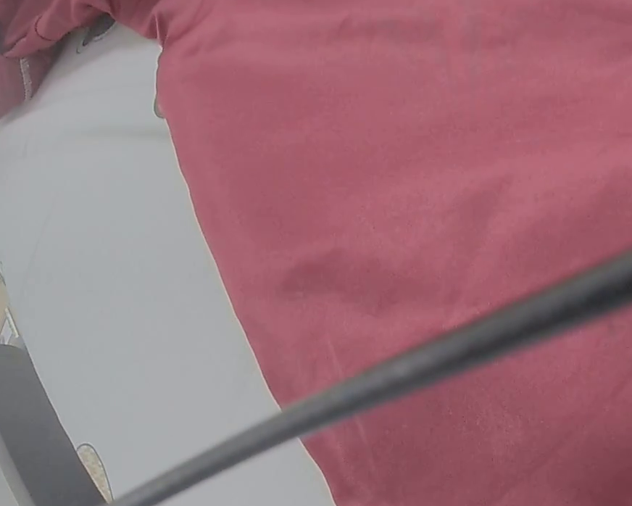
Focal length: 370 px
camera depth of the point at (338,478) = 94 millimeters
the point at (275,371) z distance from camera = 112 millimeters
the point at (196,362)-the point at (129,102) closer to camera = the point at (196,362)
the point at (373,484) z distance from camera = 89 millimeters
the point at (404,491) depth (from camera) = 85 millimeters
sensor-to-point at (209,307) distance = 128 millimeters
